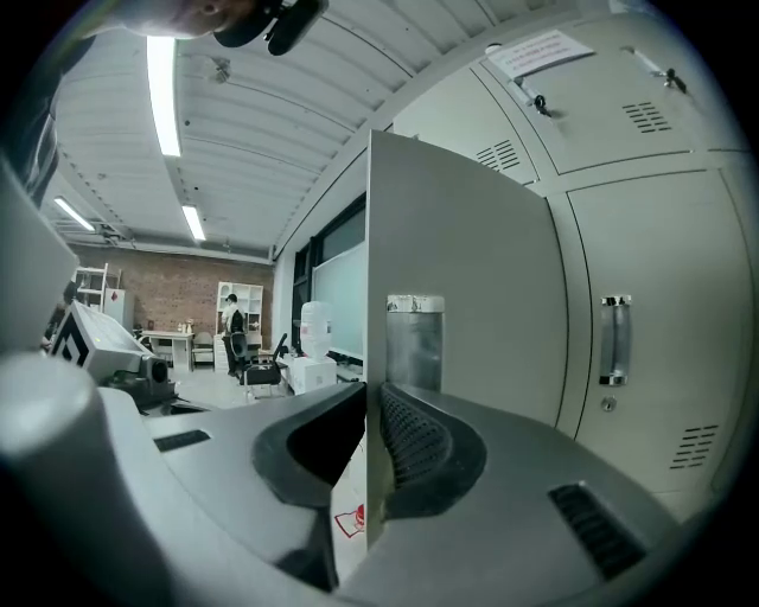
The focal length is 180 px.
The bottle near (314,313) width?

0.8 ft

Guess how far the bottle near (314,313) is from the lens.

4.7 ft

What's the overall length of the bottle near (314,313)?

1.6 ft

